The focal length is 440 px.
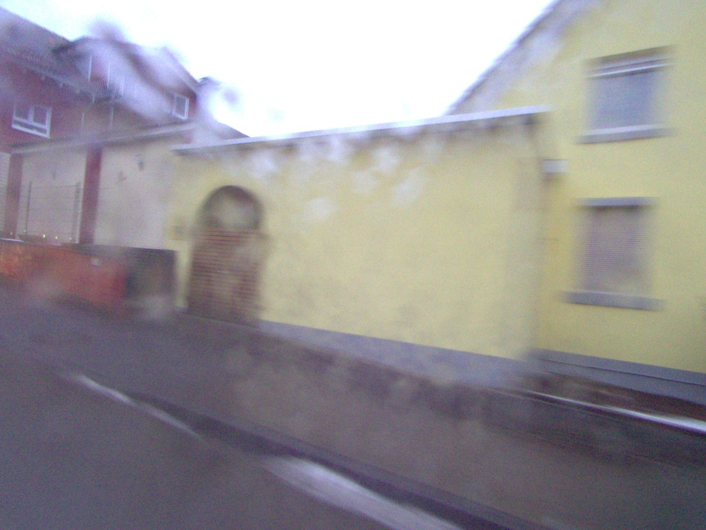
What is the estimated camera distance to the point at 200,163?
9.33m

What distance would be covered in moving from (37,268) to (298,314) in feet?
21.1

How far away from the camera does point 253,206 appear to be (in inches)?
459

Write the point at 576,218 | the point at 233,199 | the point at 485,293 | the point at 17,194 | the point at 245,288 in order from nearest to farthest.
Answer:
the point at 485,293 < the point at 576,218 < the point at 245,288 < the point at 233,199 < the point at 17,194

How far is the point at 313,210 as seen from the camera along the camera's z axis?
7.86 meters

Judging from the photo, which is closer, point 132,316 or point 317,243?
point 317,243

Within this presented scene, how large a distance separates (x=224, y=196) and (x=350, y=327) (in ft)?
17.6

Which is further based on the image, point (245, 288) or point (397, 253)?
point (245, 288)

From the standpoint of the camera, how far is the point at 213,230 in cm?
905

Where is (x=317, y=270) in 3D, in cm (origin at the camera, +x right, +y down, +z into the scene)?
(-64, 9, 776)

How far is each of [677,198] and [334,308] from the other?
222 inches

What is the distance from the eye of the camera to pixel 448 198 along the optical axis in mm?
6615

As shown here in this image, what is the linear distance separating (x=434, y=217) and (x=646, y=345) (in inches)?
152

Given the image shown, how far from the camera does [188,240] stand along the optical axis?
9433 mm

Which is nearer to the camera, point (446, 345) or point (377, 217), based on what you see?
point (446, 345)

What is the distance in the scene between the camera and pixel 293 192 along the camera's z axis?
26.6ft

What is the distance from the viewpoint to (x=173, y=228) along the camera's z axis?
9.62 m

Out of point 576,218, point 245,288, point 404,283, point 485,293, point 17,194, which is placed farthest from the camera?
point 17,194

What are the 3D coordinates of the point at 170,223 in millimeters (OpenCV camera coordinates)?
(-3991, -880, 9648)

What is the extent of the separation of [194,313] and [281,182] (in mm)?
3230

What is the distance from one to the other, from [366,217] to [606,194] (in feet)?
13.1

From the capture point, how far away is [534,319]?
271 inches

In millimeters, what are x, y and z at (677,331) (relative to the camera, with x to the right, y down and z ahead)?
(4931, 967, 6518)
